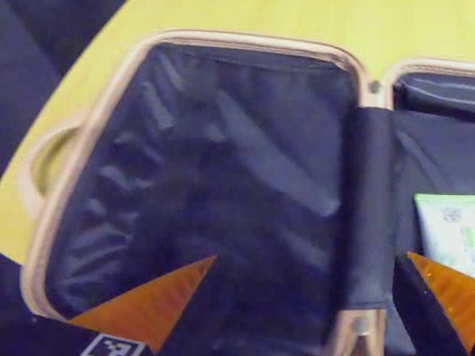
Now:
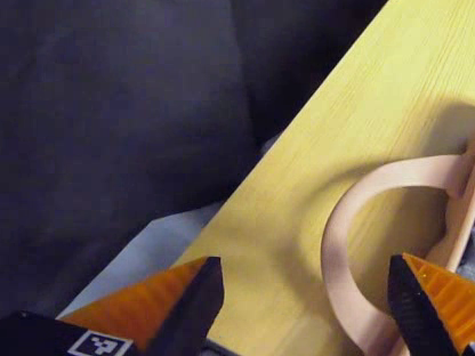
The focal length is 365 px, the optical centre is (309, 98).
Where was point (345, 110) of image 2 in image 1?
[82, 96]
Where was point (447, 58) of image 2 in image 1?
hidden
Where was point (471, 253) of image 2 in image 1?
[122, 163]
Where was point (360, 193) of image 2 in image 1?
[56, 140]
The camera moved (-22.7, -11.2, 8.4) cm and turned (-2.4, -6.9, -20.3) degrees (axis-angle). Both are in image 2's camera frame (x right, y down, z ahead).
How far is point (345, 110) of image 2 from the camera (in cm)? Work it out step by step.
Match in image 1: (82, 96)
Lens distortion: too large to triangulate
Depth by eye ≈ 30.5 cm
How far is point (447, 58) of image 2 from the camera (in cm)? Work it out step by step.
Match in image 1: hidden, so can't triangulate
Depth by eye ≈ 36.2 cm
